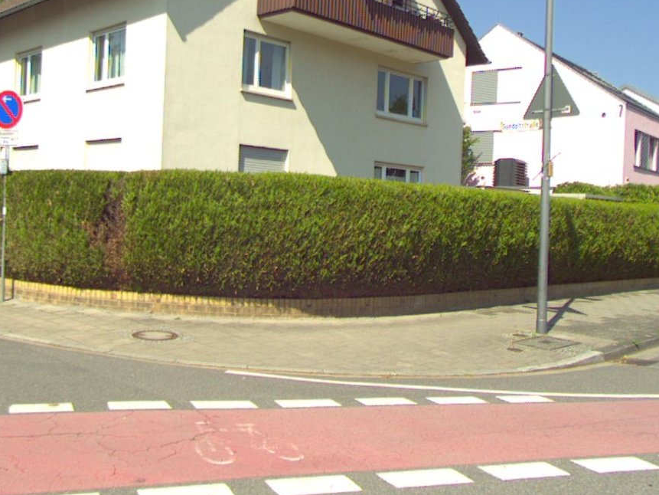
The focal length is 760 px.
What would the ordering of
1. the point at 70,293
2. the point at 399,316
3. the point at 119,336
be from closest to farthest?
the point at 119,336 < the point at 70,293 < the point at 399,316

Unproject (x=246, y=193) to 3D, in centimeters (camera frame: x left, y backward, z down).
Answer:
(110, -996, -69)

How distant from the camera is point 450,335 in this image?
10307mm

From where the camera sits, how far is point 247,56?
19.4m

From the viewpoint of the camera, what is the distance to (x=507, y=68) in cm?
3774

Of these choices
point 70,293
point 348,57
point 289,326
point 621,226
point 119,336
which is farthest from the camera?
point 348,57

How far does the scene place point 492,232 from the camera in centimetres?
1276

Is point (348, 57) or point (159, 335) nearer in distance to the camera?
point (159, 335)

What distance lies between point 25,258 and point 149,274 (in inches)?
82.6

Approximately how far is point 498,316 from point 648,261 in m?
7.72

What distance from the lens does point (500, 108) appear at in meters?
37.9

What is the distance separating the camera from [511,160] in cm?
3581

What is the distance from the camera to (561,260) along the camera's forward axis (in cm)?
1499

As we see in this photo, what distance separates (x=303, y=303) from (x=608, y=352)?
392 centimetres

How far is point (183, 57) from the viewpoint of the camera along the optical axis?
17215 millimetres

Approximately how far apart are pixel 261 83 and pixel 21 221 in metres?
12.8

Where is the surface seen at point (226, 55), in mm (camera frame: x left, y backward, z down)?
(2518, -18213, -4500)

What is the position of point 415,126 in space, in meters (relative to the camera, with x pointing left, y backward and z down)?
(-2.64, -24.17, -3.64)

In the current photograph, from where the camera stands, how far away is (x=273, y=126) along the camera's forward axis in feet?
64.1

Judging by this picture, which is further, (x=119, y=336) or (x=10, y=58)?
(x=10, y=58)

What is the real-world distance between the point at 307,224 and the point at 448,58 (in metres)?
16.7

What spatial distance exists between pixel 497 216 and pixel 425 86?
41.6 feet
